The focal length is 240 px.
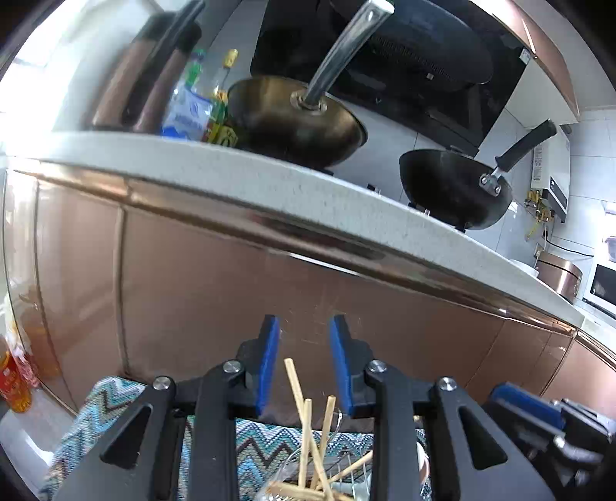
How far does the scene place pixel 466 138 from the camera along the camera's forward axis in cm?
65.6

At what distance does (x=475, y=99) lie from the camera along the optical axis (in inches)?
20.36

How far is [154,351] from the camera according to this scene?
10.15 inches

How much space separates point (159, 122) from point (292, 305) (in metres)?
0.380

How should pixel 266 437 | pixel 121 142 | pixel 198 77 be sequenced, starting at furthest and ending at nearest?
pixel 198 77, pixel 266 437, pixel 121 142

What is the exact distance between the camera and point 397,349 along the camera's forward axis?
10.60 inches

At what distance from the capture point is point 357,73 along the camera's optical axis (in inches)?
23.14

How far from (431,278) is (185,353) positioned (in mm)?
315

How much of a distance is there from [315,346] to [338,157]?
1.262 feet

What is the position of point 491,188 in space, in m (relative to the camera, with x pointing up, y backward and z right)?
(0.143, -0.352, 0.375)

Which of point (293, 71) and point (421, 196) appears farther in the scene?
point (293, 71)

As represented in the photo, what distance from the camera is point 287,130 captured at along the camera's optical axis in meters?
0.394

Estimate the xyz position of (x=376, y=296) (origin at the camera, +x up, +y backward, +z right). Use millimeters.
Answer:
(-40, -247, 77)

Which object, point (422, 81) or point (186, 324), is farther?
point (422, 81)

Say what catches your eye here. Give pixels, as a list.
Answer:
- red bottle (13,381)

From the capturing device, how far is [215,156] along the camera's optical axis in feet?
0.649

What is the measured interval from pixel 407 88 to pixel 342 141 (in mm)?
463

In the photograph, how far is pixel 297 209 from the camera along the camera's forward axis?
214 millimetres
